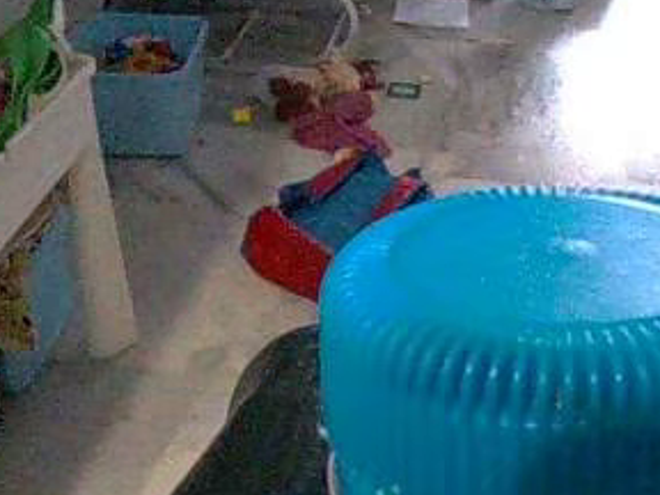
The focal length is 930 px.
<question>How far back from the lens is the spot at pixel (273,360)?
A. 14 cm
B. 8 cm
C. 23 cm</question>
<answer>B.</answer>
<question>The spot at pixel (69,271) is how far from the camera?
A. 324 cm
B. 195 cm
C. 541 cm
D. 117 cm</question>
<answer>D.</answer>
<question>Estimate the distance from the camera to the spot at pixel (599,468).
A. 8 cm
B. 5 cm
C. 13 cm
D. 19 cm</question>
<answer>B.</answer>
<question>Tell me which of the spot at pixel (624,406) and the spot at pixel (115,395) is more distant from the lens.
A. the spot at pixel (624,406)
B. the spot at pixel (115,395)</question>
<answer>B.</answer>
